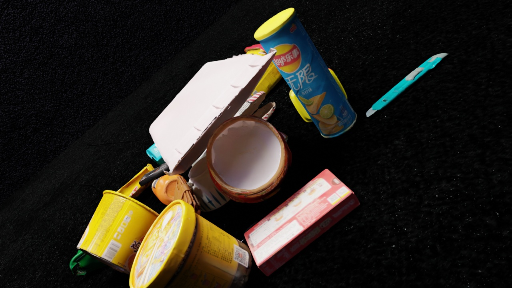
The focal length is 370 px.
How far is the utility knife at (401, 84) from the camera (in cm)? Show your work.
Edge pixels: (366, 114), (444, 52)
Real size parallel to the image plane ≈ 16.1 cm
Size in the image = √((444 − 366)² + (114 − 52)²) = 100 px
Depth = focal length × real size ÷ size in the image = 370 × 16.1 ÷ 100 = 59.6 cm
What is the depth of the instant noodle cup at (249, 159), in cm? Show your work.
Edge pixels: (248, 115), (248, 203)
Real size parallel to the image plane ≈ 13.1 cm
Size in the image = 203 − 115 = 88 px
Depth = focal length × real size ÷ size in the image = 370 × 13.1 ÷ 88 = 55.1 cm
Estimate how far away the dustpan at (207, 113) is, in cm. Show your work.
Edge pixels: (274, 49), (169, 172)
Real size parallel to the image plane ≈ 26.9 cm
Size in the image = √((274 − 169)² + (172 − 49)²) = 162 px
Depth = focal length × real size ÷ size in the image = 370 × 26.9 ÷ 162 = 61.4 cm
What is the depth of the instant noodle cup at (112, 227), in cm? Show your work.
Edge pixels: (134, 198), (103, 262)
Real size parallel to the image plane ≈ 13.0 cm
Size in the image = √((134 − 103)² + (262 − 198)²) = 71 px
Depth = focal length × real size ÷ size in the image = 370 × 13.0 ÷ 71 = 67.7 cm
